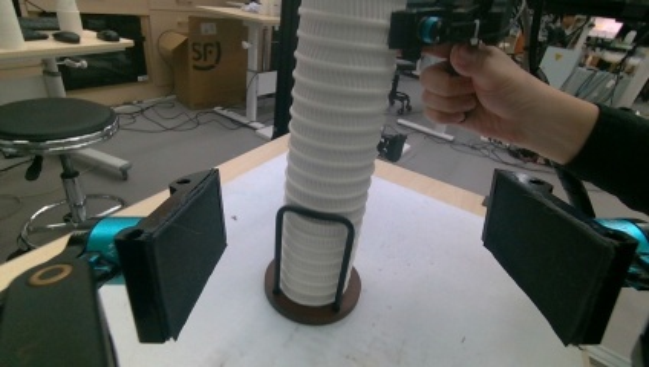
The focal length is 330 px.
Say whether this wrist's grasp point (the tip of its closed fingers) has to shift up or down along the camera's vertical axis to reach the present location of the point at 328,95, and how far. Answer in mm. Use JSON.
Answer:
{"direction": "up", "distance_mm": 69}

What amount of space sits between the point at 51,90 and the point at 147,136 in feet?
1.872

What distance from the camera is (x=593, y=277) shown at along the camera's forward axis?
6.5 centimetres

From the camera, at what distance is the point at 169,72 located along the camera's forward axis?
8.507 feet

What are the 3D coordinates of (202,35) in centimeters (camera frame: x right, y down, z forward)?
(-84.7, -102.6, 231.6)

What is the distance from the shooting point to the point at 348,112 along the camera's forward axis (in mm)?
243

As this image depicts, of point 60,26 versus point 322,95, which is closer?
point 322,95

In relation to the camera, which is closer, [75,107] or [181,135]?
[75,107]

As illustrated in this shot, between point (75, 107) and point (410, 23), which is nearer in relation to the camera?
point (410, 23)

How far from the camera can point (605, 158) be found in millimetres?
291

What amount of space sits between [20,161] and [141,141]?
0.554 meters

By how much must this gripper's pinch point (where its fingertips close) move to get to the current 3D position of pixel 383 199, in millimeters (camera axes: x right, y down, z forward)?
(91, 23, 449)

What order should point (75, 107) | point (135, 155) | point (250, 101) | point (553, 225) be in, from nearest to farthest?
point (553, 225), point (75, 107), point (135, 155), point (250, 101)

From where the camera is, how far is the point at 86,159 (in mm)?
1636

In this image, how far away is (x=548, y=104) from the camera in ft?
0.921

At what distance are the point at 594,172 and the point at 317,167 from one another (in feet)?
0.841

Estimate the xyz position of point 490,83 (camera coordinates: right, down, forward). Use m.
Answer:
(0.132, -0.078, 0.261)

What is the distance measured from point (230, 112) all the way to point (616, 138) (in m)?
2.450

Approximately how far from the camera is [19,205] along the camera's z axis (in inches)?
53.24

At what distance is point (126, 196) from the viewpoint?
1487mm

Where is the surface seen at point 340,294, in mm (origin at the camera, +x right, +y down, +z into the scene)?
(17, 111, 327)

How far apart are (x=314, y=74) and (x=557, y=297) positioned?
0.663ft

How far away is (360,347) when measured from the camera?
12.48 inches

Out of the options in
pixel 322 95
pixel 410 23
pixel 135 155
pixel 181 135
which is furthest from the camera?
pixel 181 135

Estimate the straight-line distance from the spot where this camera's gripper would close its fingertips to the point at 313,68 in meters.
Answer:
0.153

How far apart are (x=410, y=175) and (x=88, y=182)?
154.3cm

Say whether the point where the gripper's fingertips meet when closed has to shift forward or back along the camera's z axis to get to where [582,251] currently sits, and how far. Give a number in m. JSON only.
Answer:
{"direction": "back", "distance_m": 0.045}
